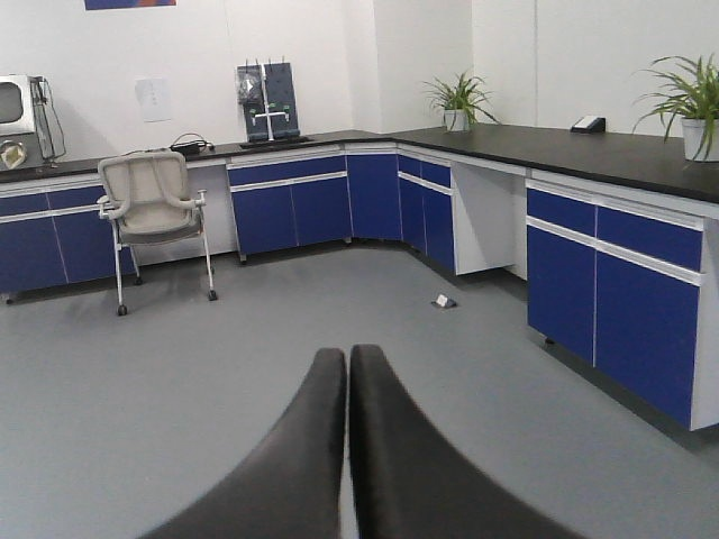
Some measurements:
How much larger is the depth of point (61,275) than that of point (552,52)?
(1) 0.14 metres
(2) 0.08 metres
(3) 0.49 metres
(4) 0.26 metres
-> (3)
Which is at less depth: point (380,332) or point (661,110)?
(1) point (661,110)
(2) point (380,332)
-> (1)
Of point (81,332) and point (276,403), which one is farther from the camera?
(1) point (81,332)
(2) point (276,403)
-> (1)
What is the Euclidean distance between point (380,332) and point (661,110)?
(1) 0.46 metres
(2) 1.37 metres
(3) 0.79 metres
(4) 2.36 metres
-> (2)
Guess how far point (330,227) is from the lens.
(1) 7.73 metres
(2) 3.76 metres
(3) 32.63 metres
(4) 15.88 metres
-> (2)
